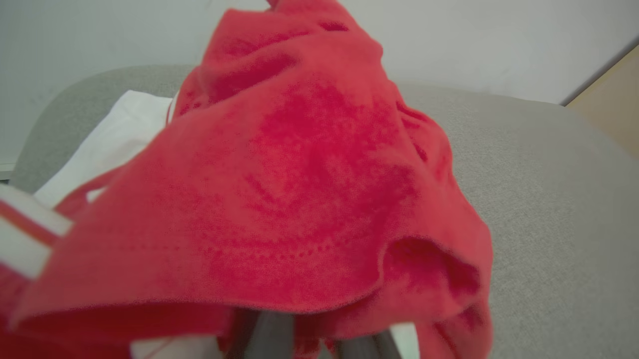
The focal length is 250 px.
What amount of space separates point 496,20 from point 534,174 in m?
0.432

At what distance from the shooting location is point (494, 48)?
0.568m

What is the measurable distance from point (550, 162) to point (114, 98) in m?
0.482

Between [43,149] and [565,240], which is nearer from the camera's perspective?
[43,149]

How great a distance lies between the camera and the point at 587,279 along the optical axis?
20.1 centimetres

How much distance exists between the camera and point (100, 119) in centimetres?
18.6

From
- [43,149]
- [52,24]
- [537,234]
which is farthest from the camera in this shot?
[52,24]

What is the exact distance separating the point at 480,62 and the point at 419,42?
0.206 meters

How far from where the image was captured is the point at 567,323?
0.171 metres

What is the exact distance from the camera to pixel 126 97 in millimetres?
196

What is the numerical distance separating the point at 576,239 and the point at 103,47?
0.584 metres

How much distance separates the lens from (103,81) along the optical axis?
0.710 feet

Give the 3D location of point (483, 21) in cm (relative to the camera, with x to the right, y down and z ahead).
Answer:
(35.0, -33.3, 49.8)

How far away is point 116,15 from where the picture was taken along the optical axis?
0.928 ft

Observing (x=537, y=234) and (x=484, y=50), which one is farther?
(x=484, y=50)

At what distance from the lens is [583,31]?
2.045 ft

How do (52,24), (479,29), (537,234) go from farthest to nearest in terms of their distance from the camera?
(479,29)
(52,24)
(537,234)

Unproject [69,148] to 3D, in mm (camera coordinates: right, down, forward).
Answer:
(-180, -22, 170)

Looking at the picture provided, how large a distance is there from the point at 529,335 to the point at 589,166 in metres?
0.316

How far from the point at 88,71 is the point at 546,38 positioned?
97.4 centimetres

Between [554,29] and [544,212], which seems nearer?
[544,212]

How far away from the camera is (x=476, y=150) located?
0.273 metres

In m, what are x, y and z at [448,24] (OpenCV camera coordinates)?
(0.261, -0.310, 0.479)
